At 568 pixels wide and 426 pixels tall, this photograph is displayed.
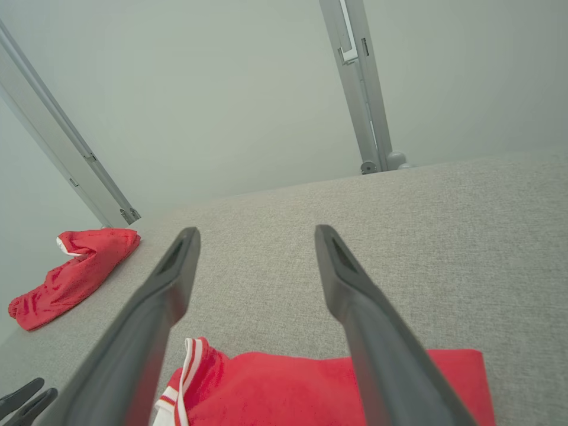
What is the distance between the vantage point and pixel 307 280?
28.6 cm

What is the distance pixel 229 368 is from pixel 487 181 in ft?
1.031

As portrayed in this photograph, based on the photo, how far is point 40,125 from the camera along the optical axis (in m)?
0.898

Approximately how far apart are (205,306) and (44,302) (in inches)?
12.98

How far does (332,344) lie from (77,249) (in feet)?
1.419

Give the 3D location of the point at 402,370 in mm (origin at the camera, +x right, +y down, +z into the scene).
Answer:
(25, 33, 64)

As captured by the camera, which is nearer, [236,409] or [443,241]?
[236,409]

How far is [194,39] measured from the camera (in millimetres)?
694

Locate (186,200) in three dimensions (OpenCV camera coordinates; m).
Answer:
(-0.355, -0.044, 1.035)

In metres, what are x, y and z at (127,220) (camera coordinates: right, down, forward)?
(-0.665, 0.035, 1.172)

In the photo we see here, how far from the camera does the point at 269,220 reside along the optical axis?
407 millimetres

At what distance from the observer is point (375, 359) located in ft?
0.222

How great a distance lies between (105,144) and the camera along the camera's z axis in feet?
3.289

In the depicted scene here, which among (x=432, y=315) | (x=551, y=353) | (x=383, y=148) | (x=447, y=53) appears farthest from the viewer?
(x=383, y=148)

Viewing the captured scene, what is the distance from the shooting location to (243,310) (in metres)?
0.282

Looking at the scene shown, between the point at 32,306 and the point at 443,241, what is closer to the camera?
the point at 443,241

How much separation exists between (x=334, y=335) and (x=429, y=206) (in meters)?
0.175

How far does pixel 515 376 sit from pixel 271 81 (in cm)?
68.6

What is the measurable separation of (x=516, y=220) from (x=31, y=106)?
1270 mm

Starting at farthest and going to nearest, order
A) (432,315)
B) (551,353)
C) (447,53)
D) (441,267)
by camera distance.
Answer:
(447,53)
(441,267)
(432,315)
(551,353)

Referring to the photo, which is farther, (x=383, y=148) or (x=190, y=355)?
(x=383, y=148)

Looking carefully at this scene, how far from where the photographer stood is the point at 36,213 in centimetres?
87.0

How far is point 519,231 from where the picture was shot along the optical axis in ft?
0.837
